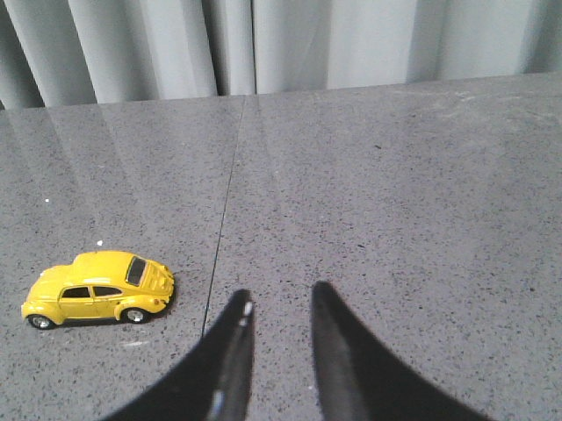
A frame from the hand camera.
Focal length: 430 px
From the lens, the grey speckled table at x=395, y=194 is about 42.0cm away.
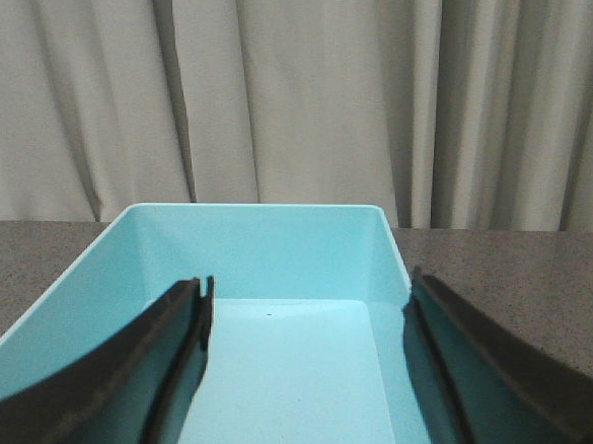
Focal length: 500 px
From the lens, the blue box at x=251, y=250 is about 48.4cm away.
